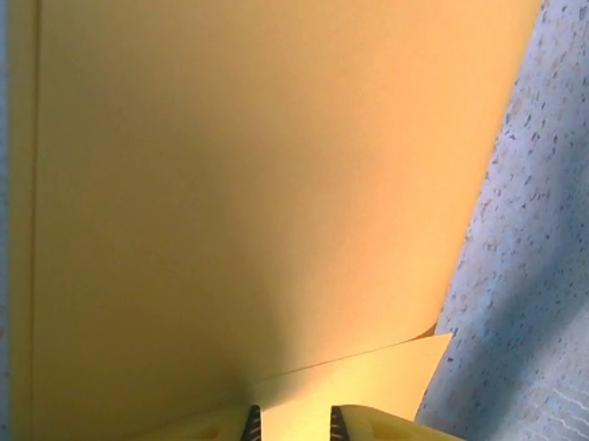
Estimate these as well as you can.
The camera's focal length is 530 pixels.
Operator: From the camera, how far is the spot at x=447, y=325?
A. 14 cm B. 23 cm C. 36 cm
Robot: A
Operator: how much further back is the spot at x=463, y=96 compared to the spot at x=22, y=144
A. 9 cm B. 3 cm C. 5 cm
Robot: C
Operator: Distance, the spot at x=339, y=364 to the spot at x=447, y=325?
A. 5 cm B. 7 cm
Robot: A
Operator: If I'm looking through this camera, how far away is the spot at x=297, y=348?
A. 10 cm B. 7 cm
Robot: A
